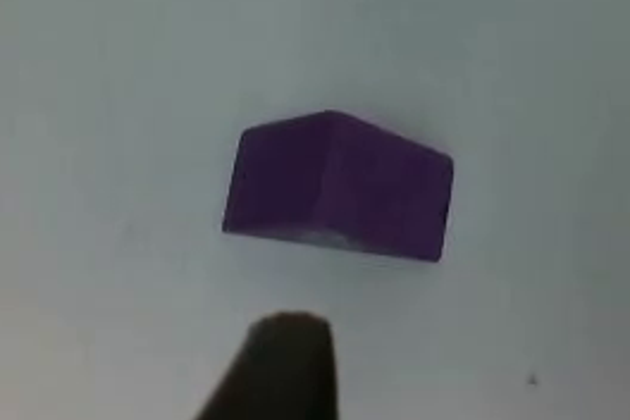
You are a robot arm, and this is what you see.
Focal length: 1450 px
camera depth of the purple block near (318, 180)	356mm
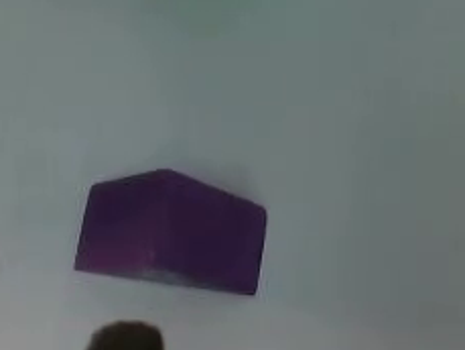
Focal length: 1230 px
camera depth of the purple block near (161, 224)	365mm
